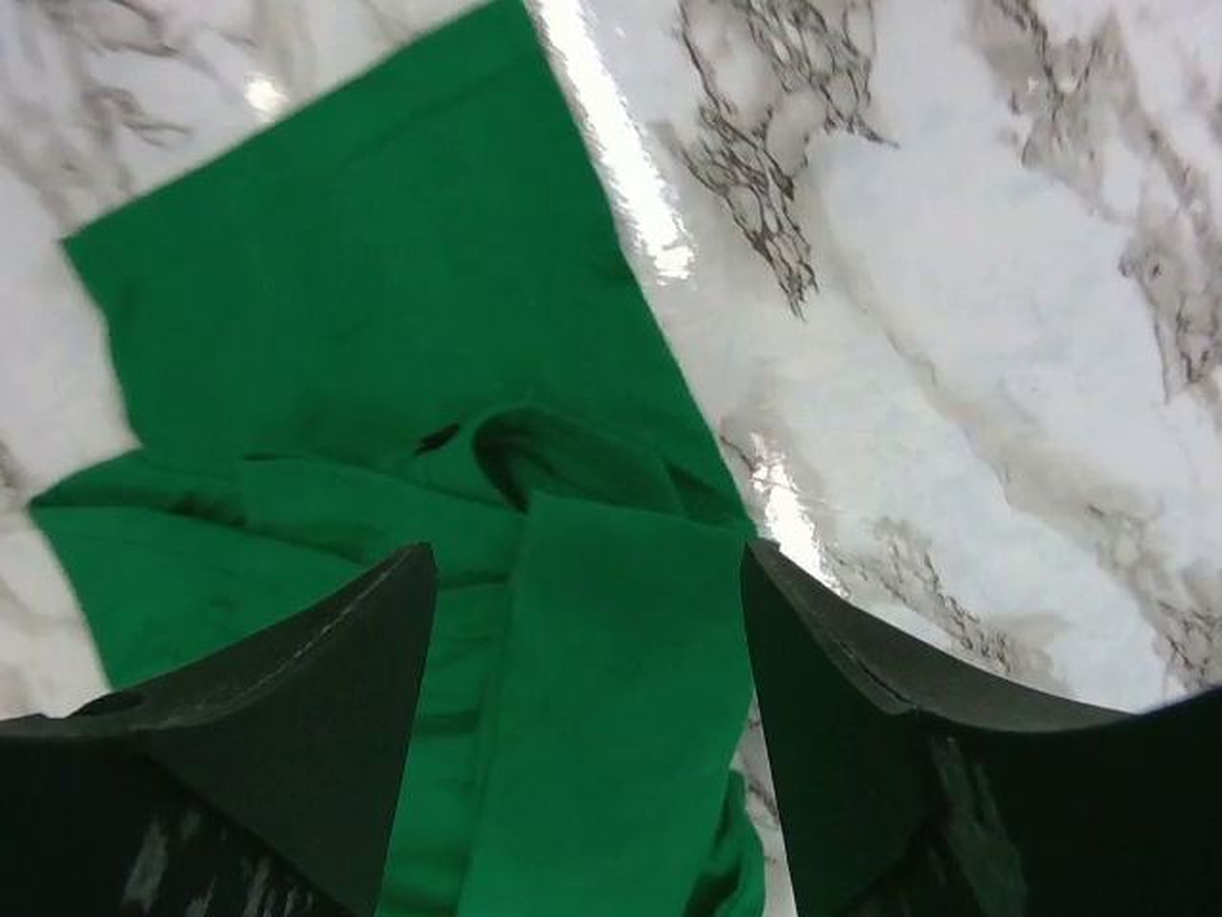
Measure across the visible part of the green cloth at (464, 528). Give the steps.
True span ≈ 22.4 cm
Edge pixels: (115, 682), (703, 424)
Span in the image = √((703 - 115)² + (682 - 424)²) = 642 px
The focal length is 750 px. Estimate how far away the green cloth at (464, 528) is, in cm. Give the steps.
Depth = focal length · true span / span in the image = 750 · 22.4 / 642 = 26.2 cm
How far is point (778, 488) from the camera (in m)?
0.248
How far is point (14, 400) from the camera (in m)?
0.259
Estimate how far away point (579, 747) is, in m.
0.196
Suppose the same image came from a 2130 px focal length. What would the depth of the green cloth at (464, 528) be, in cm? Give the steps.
Depth = focal length · true span / span in the image = 2130 · 22.4 / 642 = 74.3 cm
